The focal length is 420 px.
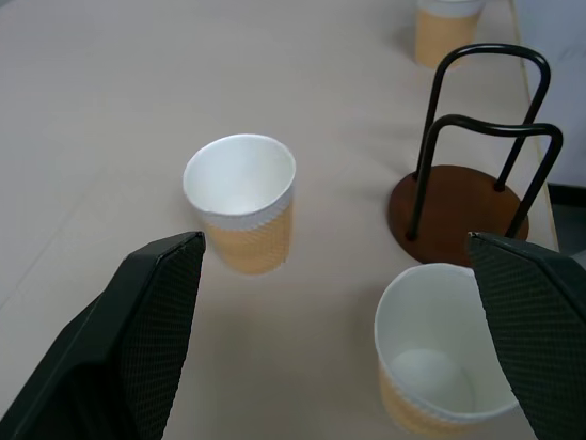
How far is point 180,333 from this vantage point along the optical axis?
0.08 m

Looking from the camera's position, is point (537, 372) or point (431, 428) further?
point (431, 428)

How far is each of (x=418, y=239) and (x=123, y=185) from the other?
10.44 inches

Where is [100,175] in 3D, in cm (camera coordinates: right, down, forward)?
(-18.3, -4.2, 39.8)

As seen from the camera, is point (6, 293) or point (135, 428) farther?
point (6, 293)

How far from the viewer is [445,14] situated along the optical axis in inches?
16.17

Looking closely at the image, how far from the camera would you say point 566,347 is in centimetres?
6.7

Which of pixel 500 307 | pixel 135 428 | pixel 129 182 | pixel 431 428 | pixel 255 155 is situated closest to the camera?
pixel 135 428

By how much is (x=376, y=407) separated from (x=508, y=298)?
0.19 m

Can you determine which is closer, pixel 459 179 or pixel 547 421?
pixel 547 421

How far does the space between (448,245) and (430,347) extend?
0.08 meters

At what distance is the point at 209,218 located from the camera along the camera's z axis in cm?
25.5

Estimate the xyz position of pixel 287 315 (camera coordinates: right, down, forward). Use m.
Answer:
(-0.004, 0.067, 0.293)

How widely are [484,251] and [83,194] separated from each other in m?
0.37

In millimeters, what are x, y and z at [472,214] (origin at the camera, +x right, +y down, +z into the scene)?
(139, -4, 324)

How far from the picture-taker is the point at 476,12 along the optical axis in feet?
1.34

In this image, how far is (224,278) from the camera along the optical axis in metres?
0.32

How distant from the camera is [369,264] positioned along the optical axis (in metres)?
0.31

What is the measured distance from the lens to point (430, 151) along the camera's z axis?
0.818 ft

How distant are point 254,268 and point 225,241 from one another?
0.04 metres

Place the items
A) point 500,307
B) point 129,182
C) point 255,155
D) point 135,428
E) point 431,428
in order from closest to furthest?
point 135,428, point 500,307, point 431,428, point 255,155, point 129,182

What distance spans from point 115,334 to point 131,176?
14.14 inches

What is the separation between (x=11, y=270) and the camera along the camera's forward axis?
338 mm
